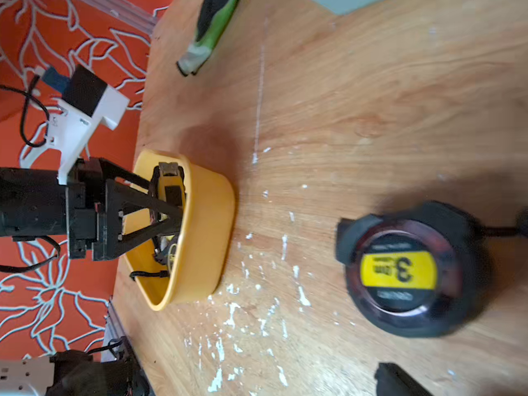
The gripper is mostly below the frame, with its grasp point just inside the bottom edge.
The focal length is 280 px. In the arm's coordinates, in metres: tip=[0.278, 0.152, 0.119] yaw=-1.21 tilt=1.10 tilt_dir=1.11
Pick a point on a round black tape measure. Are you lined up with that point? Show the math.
Round black tape measure: pixel (414, 258)
Going straight down, the gripper lands at: (398, 348)
Error right in the image ≈ 0.031 m
Error up in the image ≈ 0.042 m
Image right, in the arm's axes = (cos(yaw), sin(yaw)) = (cos(-1.21), sin(-1.21)) = (0.353, -0.936)
Image up, in the arm's axes = (-sin(yaw), cos(yaw)) = (0.936, 0.353)
Move = error right × image right + error up × image up = 0.031 × (0.353, -0.936) + 0.042 × (0.936, 0.353) = (0.050, -0.014) m
Goal = tip + move = (0.278, 0.152) + (0.050, -0.014) = (0.328, 0.138) m
Distance to move = √(0.050² + (-0.014)²) = 0.052 m
Lined up (within 0.02 m)? 0.052 ≥ 0.02, so no
